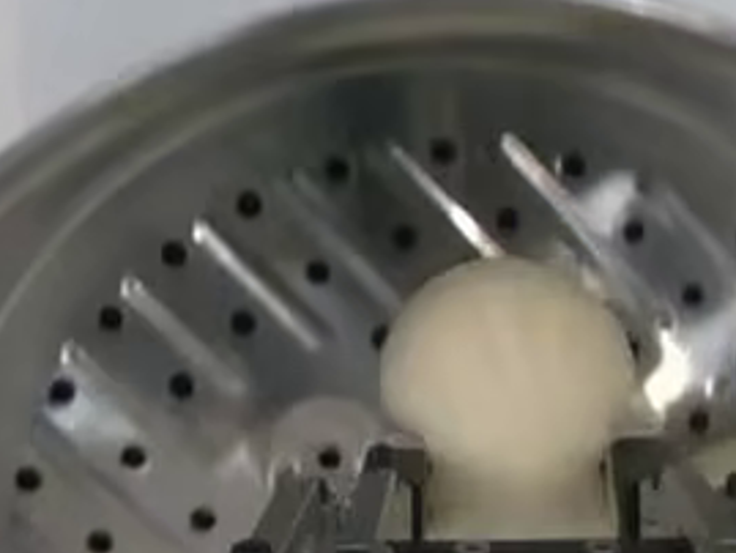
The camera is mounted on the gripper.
Distance from the surface at (x=154, y=316) to the surface at (x=23, y=318)?
31 mm

Camera distance of the surface at (x=313, y=195)?
236 mm

Quick one: depth of the surface at (x=129, y=83)?
161 mm

Could you work out the distance between the surface at (x=129, y=83) and the surface at (x=589, y=135)?
125 mm

Say the depth of the surface at (x=23, y=318).
237 mm

Camera distance of the surface at (x=154, y=316)?
241 mm

Tell me the distance from the viewpoint to the surface at (x=534, y=223).
240 mm

Give me the depth of the surface at (x=332, y=121).
232 mm

